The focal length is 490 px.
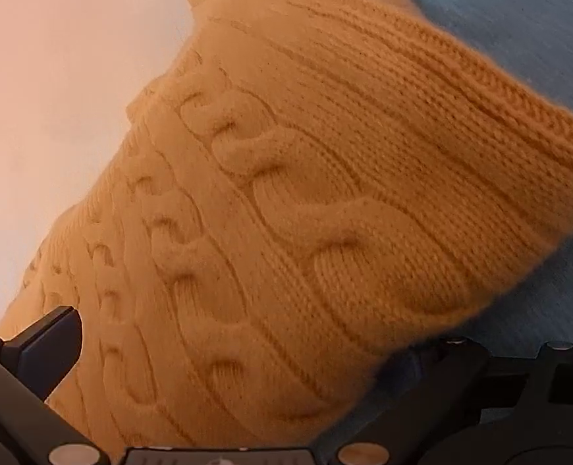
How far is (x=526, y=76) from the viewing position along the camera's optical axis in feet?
0.437

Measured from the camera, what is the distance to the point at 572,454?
0.057 metres

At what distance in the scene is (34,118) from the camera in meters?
0.363

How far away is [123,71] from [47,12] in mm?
78

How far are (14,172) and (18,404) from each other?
0.393 metres

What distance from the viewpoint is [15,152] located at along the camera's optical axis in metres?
0.380

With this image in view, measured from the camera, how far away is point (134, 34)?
338 mm

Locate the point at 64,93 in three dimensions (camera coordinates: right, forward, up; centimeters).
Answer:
(-17.7, 35.5, 11.2)

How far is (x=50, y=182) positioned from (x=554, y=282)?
1.362 ft

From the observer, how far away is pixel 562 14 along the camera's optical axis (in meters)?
0.125

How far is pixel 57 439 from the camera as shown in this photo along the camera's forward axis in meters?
0.060

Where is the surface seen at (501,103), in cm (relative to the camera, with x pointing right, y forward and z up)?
(5.0, 10.3, 2.9)

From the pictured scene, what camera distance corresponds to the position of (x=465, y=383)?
8.1 centimetres

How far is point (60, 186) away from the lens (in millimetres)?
417

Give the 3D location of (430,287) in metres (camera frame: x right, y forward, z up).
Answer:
(0.035, 0.114, -0.013)
